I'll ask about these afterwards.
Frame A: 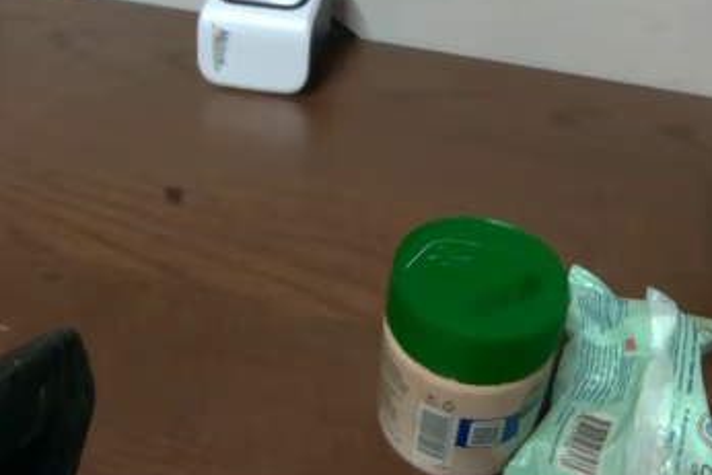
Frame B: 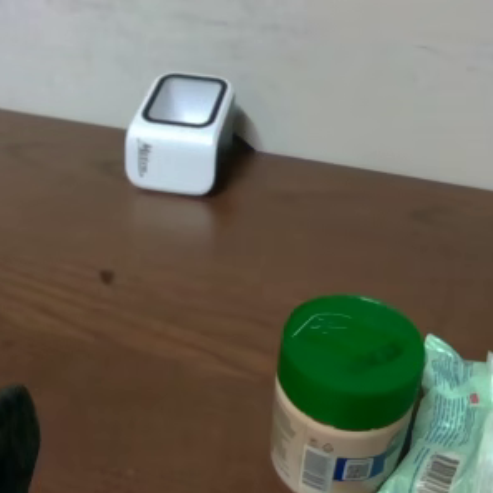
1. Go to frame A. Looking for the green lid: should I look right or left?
right
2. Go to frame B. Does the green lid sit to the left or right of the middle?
right
